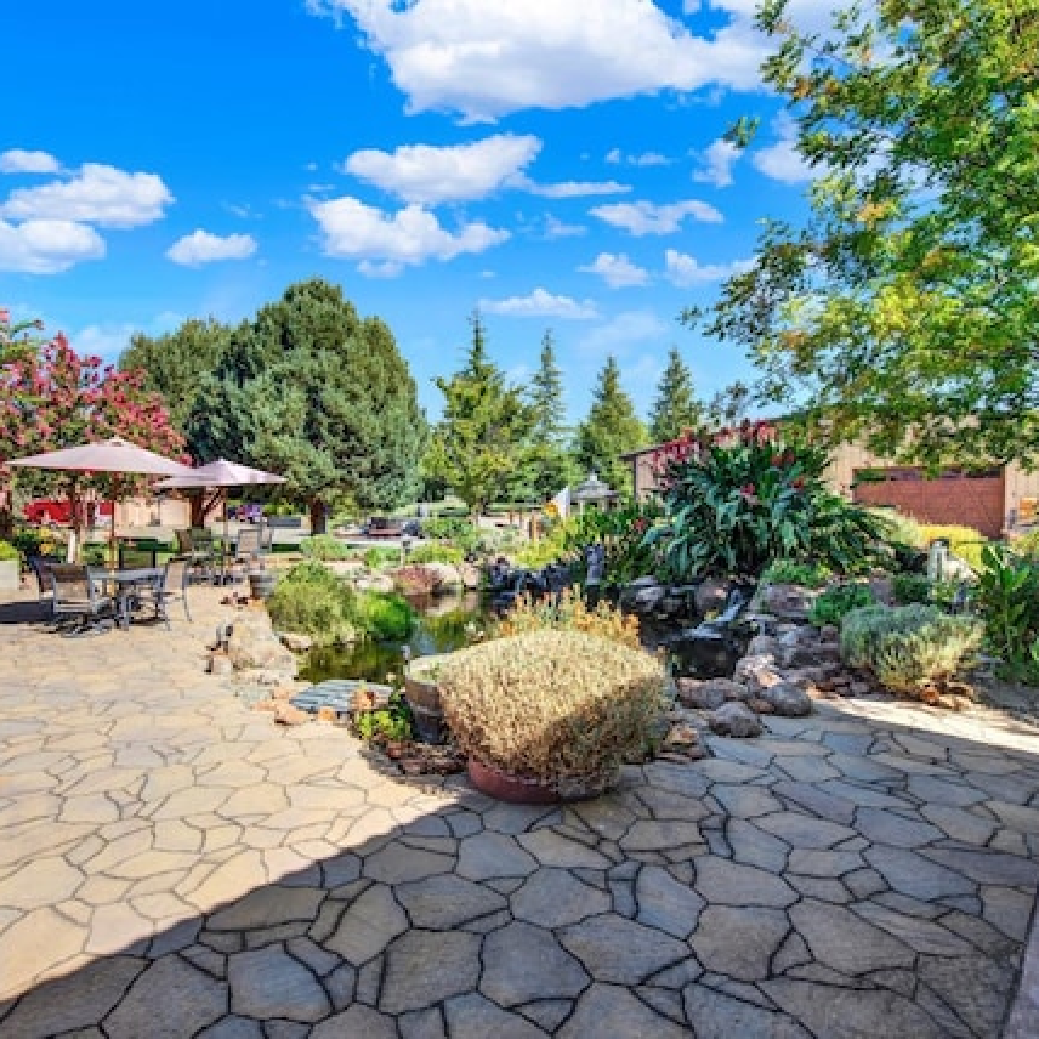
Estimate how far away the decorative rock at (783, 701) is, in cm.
477.7
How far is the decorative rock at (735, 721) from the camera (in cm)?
438.3
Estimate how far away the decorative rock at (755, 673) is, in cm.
554.3
